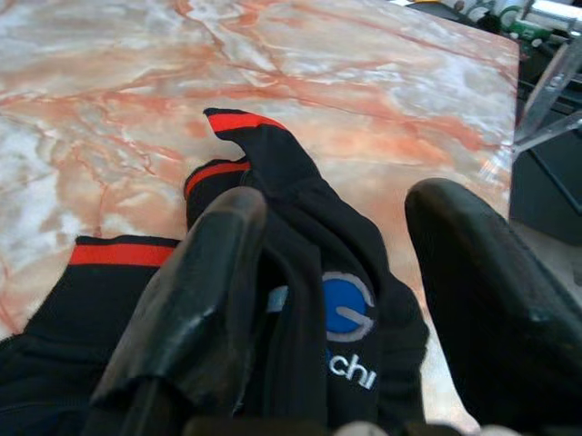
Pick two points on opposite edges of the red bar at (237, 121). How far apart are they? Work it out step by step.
Actual span: about 4.4 cm
Endpoints: (210, 123), (273, 120)
Span in pixels = sqrt((273 - 210)^2 + (123 - 120)^2) = 63 px
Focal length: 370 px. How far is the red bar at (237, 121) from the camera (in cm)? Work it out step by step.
Depth = focal length * actual span / span in pixels = 370 * 4.4 / 63 = 25.8 cm
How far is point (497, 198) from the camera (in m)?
0.302
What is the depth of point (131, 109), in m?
0.312
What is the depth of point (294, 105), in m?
0.354
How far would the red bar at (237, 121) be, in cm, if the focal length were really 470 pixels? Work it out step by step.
Depth = focal length * actual span / span in pixels = 470 * 4.4 / 63 = 32.8 cm
